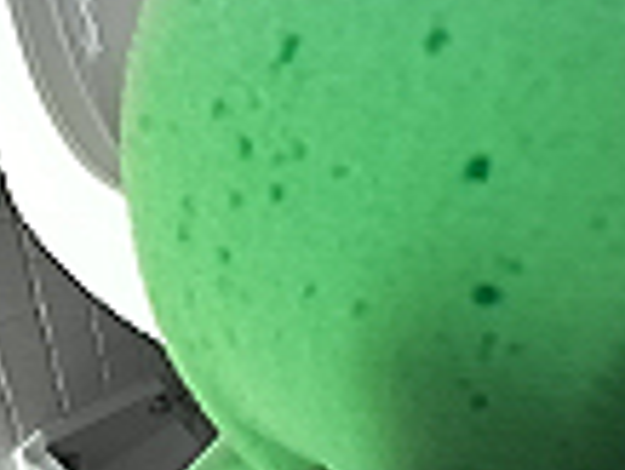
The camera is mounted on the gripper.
Give me the depth of the spot at column 37, row 260.
A: 581 cm B: 294 cm C: 76 cm D: 149 cm
C
Which one is less deep in the scene, the spot at column 140, row 369 or the spot at column 20, row 295?
A: the spot at column 140, row 369 B: the spot at column 20, row 295
B
Can you tell if the spot at column 37, row 266 is closer to the camera than the spot at column 77, row 455?
A: Yes B: No
A
Please tell me the depth of the spot at column 31, row 318 as seen from the camera.
A: 123 cm B: 78 cm C: 193 cm D: 49 cm
B
the depth at the spot at column 60, row 392?
A: 181 cm B: 87 cm
B
Measure how far the spot at column 77, row 455 and the spot at column 140, row 369 are from each other.
A: 19 cm B: 26 cm
A
